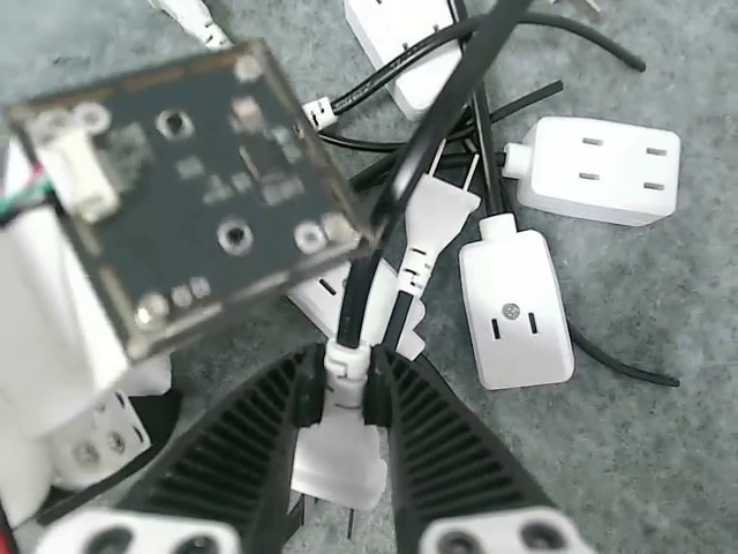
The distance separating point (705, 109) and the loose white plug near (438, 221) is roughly 11.3 cm.
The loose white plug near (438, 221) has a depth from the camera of 17.4 cm.
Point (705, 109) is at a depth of 19.5 cm.
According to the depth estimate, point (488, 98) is 19.4 cm from the camera.
